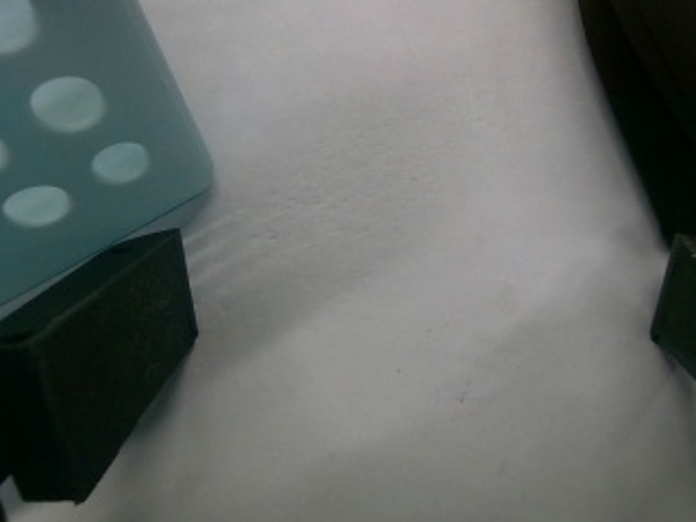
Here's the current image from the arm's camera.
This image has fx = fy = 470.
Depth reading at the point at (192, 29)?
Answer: approximately 132 mm
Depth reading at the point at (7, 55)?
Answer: approximately 62 mm
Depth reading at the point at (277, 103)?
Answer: approximately 120 mm
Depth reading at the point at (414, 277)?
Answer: approximately 99 mm
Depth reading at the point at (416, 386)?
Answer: approximately 90 mm
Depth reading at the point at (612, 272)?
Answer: approximately 96 mm
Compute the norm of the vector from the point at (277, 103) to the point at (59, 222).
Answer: approximately 56 mm
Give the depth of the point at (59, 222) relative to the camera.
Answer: approximately 89 mm
